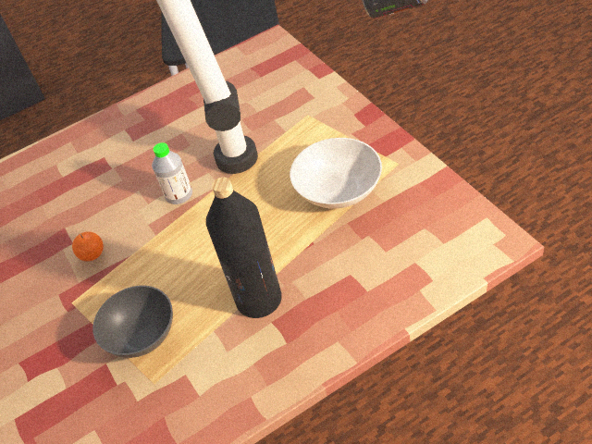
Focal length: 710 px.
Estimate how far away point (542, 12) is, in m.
3.152
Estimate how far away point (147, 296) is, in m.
1.325
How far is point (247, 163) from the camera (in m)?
1.535
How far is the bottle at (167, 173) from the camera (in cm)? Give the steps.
True size ≈ 5.7 cm
Edges: (157, 178), (183, 168)
Apparent size = sqrt((183 - 157)^2 + (178 - 168)^2) = 28 px
Distance = focal length * true size / apparent size = 710 * 5.7 / 28 = 144.5 cm
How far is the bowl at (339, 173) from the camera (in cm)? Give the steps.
True size ≈ 18.3 cm
Edges: (290, 173), (380, 173)
Apparent size = 380 - 290 = 90 px
Distance = focal length * true size / apparent size = 710 * 18.3 / 90 = 144.4 cm
